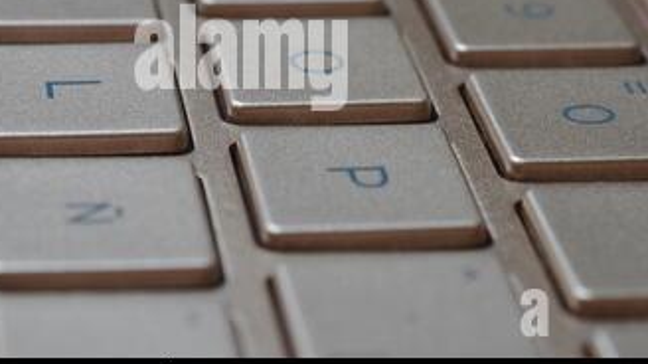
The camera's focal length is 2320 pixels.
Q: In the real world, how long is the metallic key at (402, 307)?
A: I make the metallic key at (402, 307) about 1.5 centimetres.
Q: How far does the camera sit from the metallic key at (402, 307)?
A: It's 14.4 centimetres away.
